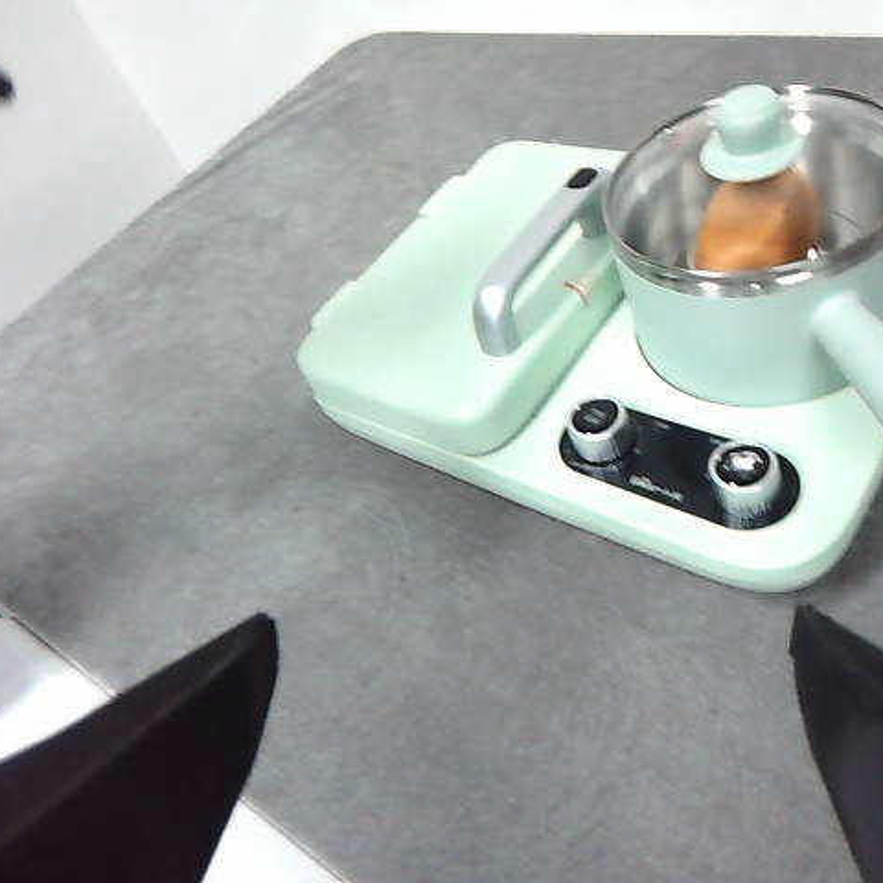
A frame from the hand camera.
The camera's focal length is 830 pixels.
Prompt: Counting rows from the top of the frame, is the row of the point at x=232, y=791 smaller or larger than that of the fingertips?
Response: Larger.

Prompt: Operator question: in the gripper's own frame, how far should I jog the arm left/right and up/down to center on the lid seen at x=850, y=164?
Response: 16.7 centimetres right, 4.8 centimetres up.

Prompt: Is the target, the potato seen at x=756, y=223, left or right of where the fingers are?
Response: Right.

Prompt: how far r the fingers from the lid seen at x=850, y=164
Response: 39.6 centimetres.

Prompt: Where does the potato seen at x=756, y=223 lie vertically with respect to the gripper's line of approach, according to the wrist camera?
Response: 2.2 centimetres up.

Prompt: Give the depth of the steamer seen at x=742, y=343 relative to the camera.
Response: 40.9 centimetres.

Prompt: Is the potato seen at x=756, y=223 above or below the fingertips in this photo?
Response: Above.

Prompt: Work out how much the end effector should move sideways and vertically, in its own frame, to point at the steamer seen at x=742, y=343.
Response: 10.2 centimetres right, 3.2 centimetres down.

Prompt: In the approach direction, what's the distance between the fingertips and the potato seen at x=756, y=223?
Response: 32.2 centimetres.

